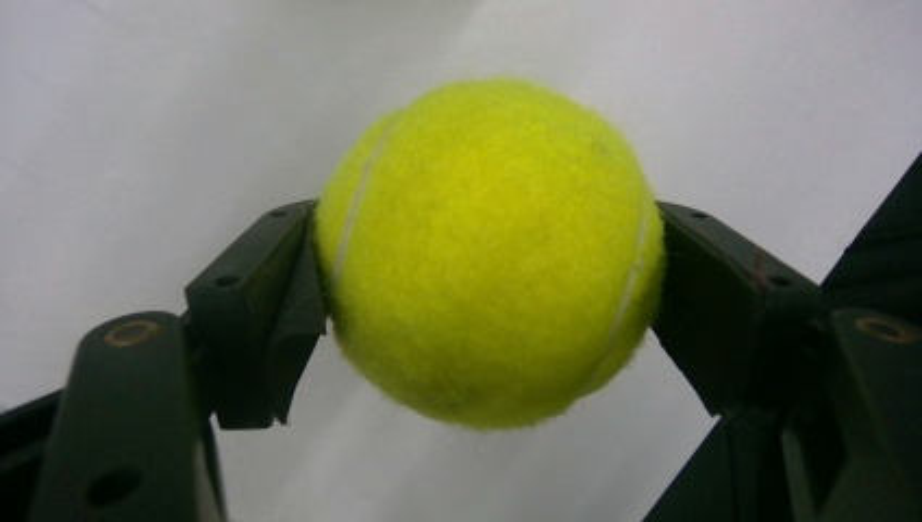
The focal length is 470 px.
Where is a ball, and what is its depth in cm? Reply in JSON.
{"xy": [488, 233], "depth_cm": 6.9}
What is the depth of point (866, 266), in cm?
20.4
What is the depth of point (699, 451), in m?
0.209
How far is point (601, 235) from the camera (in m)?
0.073
